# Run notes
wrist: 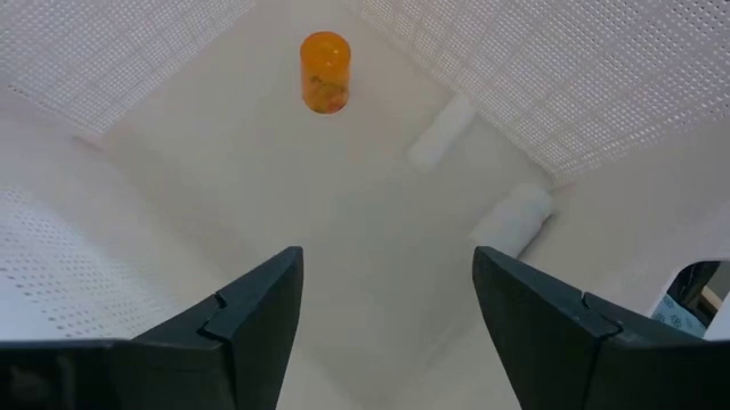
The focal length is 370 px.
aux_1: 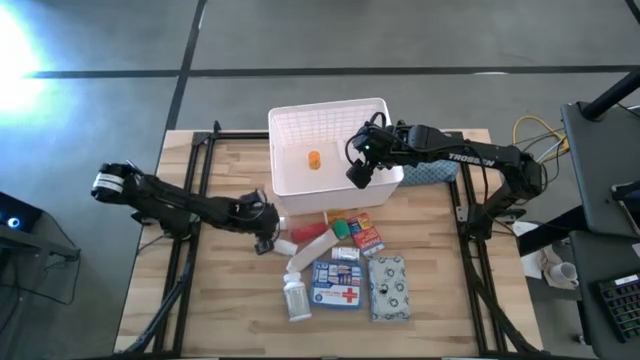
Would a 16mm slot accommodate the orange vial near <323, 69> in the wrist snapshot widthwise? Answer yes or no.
no
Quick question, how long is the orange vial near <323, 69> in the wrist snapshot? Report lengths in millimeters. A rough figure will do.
~67mm
